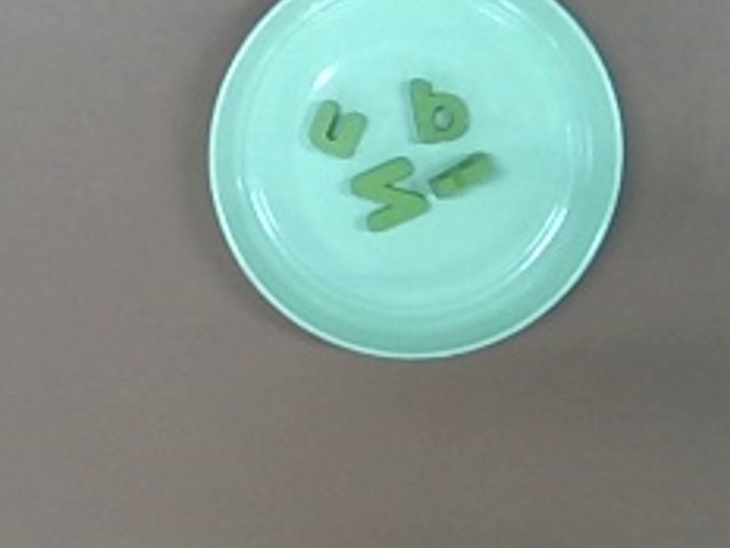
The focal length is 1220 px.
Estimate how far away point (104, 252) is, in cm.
63.5
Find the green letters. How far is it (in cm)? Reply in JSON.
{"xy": [443, 117], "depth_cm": 60.6}
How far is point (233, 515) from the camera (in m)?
0.658
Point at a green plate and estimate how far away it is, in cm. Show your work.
Location: (559, 76)
Edges: (211, 155), (621, 155)
Span in pixels = 621 - 211 = 410 px
Actual span: about 19.9 cm
Depth = focal length * actual span / span in pixels = 1220 * 19.9 / 410 = 59.2 cm
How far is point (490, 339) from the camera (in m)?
0.604
